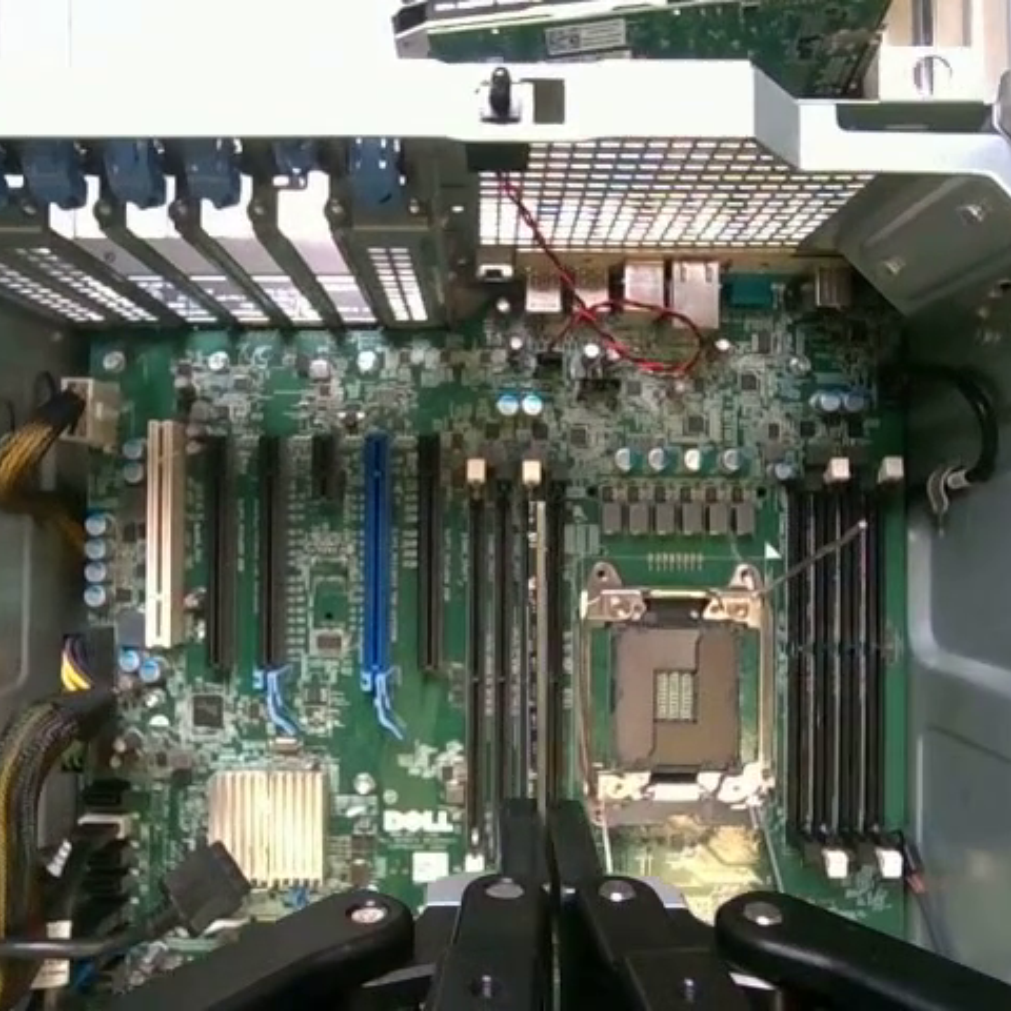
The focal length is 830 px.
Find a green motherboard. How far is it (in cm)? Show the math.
Location: (489, 563)
Edges: (89, 603), (902, 603)
Span in pixels = 902 − 89 = 813 px
Physical span ≈ 31.5 cm
Depth = focal length × physical span / span in pixels = 830 × 31.5 / 813 = 32.2 cm
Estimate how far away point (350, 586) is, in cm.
32.6
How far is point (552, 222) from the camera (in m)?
0.266
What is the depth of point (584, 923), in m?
0.095
